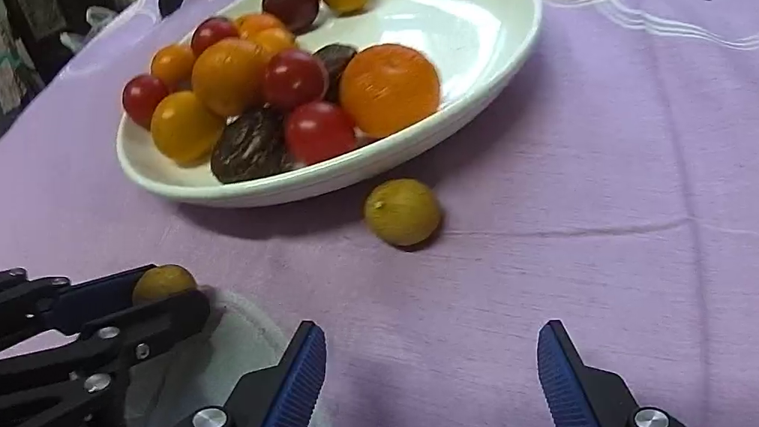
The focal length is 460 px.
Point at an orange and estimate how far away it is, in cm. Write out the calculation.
Pixel: (391, 82)
Opposite edges: (344, 109), (432, 65)
Size in the image = √((432 − 344)² + (109 − 65)²) = 98 px
Real size ≈ 4.2 cm
Distance = focal length × real size / size in the image = 460 × 4.2 / 98 = 19.7 cm
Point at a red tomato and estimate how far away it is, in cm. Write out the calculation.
Pixel: (319, 130)
Opposite edges: (286, 140), (351, 121)
Size in the image = √((351 − 286)² + (140 − 121)²) = 68 px
Real size ≈ 2.9 cm
Distance = focal length × real size / size in the image = 460 × 2.9 / 68 = 19.6 cm
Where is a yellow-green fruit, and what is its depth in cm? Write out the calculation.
Pixel: (403, 215)
Opposite edges: (377, 187), (428, 237)
Size in the image = √((428 − 377)² + (237 − 187)²) = 71 px
Real size ≈ 2.6 cm
Distance = focal length × real size / size in the image = 460 × 2.6 / 71 = 16.8 cm
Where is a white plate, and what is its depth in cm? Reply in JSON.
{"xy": [469, 12], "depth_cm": 26.7}
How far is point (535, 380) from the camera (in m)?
0.134
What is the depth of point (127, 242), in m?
0.211
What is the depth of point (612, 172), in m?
0.179
